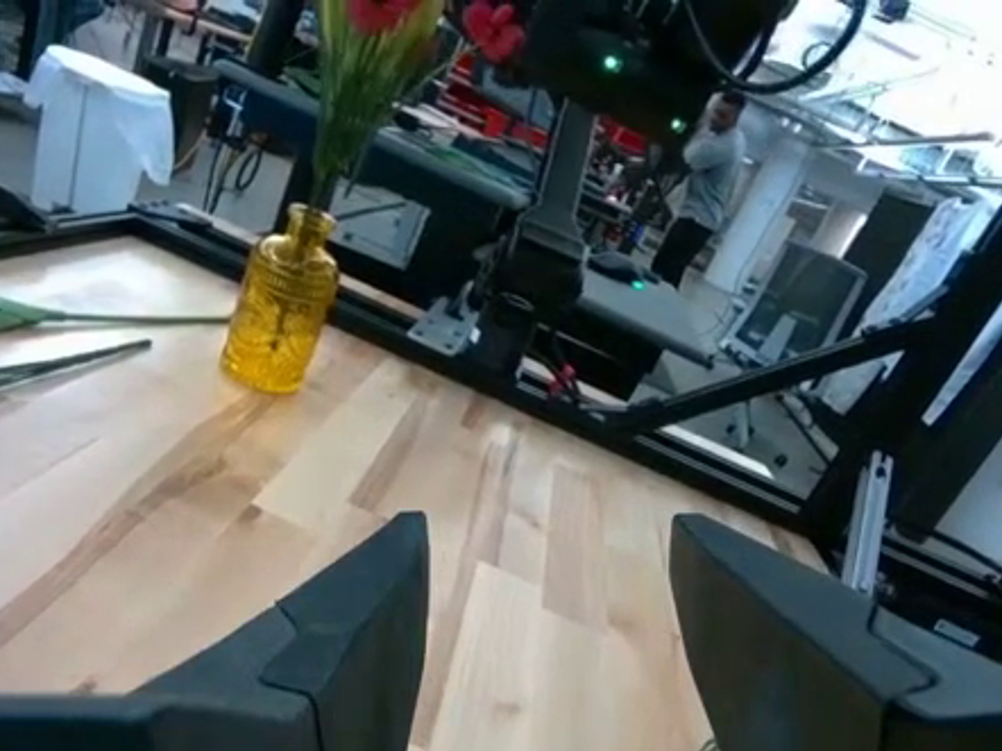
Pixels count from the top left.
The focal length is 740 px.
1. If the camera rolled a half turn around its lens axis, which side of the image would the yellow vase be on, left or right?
right
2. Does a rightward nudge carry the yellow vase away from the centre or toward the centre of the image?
toward the centre
